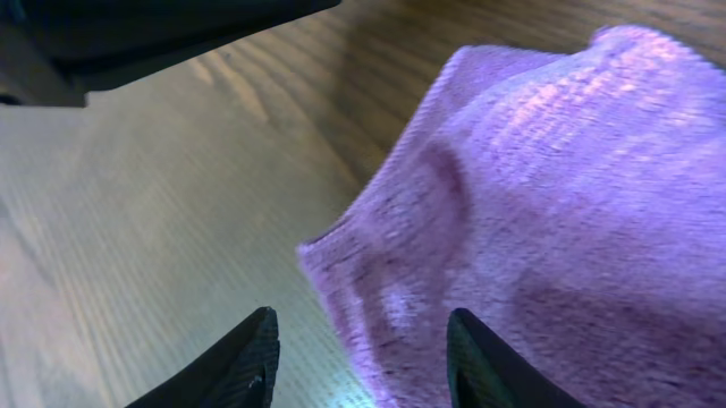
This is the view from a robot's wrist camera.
Question: How far must I push the gripper forward so the fingertips line up with the purple cloth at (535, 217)?
a: 8.1 centimeters
b: 2.8 centimeters
c: 4.8 centimeters
d: 13.7 centimeters
Answer: b: 2.8 centimeters

Question: Relative to the hand, does the purple cloth fall on the left or right?
a: left
b: right
Answer: b: right

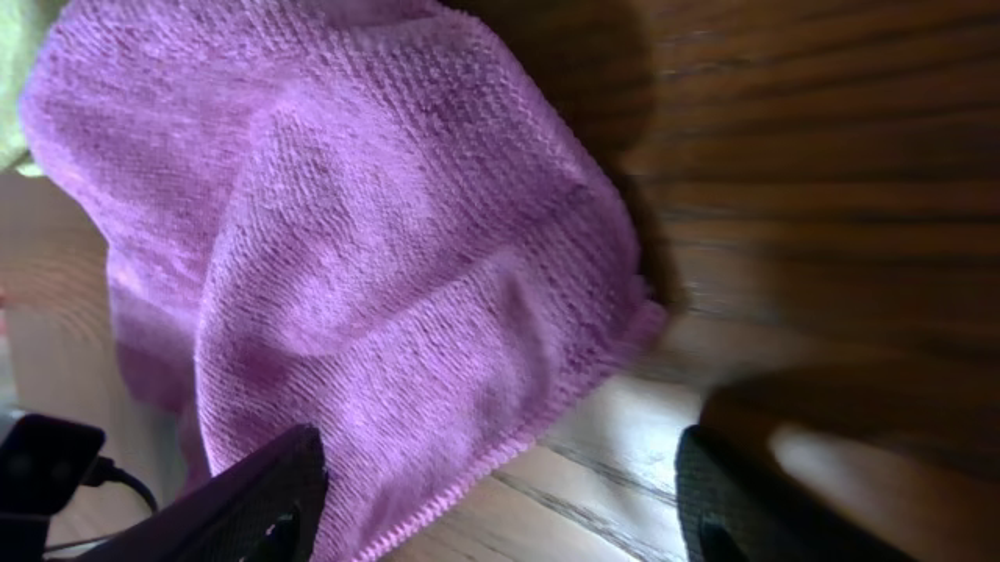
Question: How far must I push the gripper forward so the fingertips line up with the purple cloth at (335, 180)?
a: 1.9 centimeters
b: 0.9 centimeters
c: 7.4 centimeters
d: 3.7 centimeters
Answer: d: 3.7 centimeters

Question: Relative to the hand, does the purple cloth fall on the left or right?
a: right
b: left
Answer: b: left

